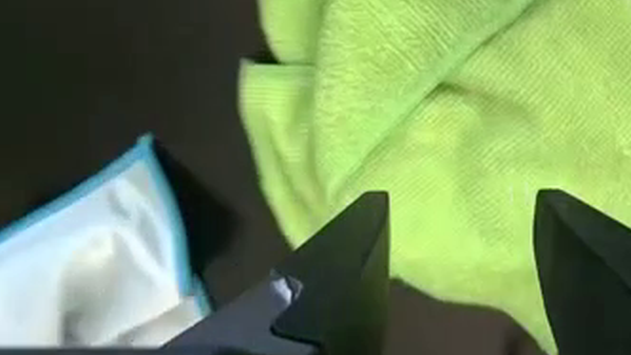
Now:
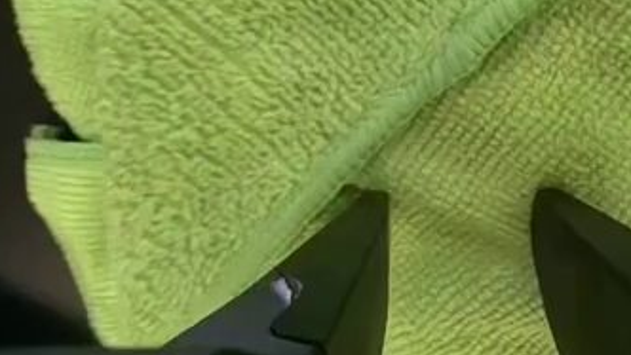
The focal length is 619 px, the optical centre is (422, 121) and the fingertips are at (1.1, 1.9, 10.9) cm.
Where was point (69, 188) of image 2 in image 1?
[268, 91]
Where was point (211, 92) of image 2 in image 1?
[381, 29]
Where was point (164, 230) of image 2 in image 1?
[347, 101]
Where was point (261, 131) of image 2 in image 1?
[403, 50]
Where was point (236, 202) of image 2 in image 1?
[386, 87]
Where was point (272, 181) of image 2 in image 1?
[407, 76]
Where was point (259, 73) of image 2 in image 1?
[406, 21]
